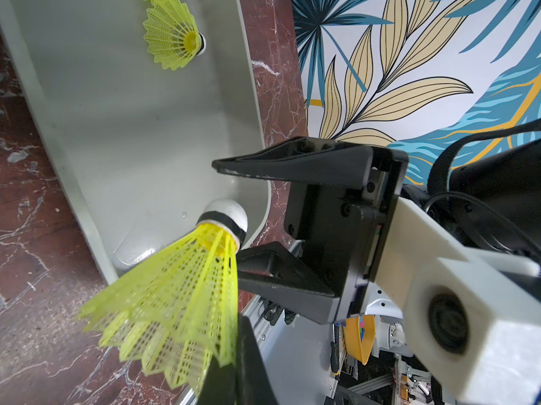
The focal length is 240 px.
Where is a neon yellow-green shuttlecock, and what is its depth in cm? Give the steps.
Location: (174, 39)
Endpoints: (148, 44), (195, 21)
Size in pixels = √((195 - 148)² + (44 - 21)²) = 52 px
True size ≈ 6.0 cm
Depth = focal length × true size / size in pixels = 240 × 6.0 / 52 = 27.7 cm
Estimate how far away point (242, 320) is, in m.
0.089
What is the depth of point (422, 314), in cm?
9.7
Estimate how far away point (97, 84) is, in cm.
22.8
